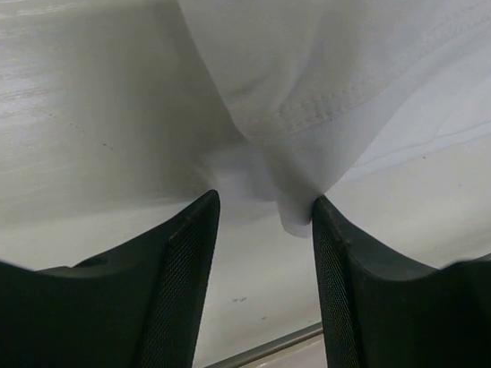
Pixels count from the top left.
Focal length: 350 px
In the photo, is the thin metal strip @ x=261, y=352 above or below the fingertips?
Below.
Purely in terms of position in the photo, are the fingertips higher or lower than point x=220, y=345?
Higher.
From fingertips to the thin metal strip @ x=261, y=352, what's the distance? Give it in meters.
About 0.190 meters.
